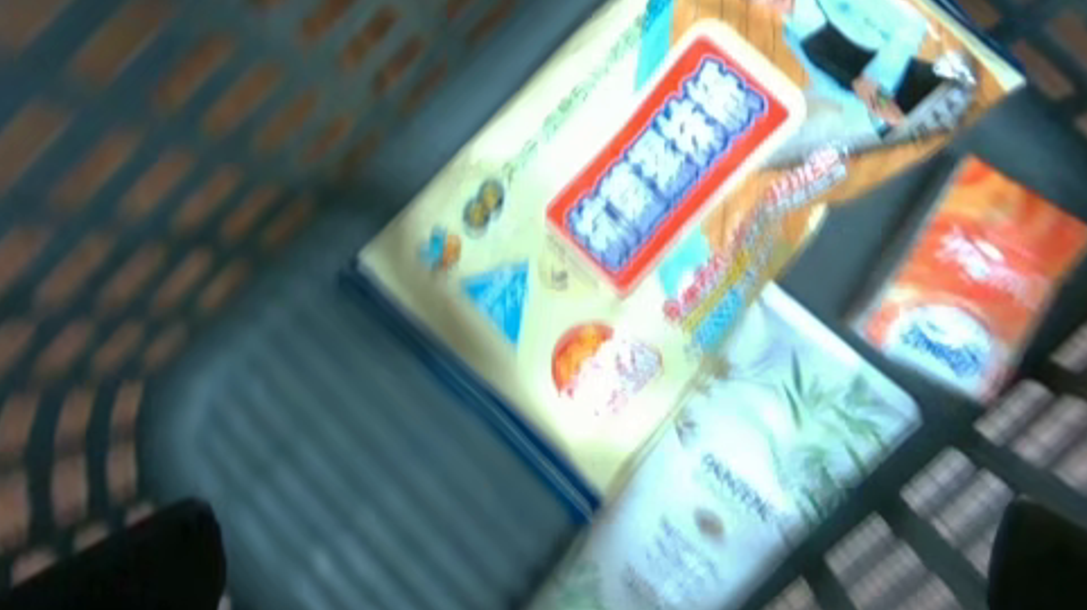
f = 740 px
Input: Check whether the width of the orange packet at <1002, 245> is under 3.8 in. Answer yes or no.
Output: yes
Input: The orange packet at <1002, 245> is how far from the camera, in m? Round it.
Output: about 0.26 m
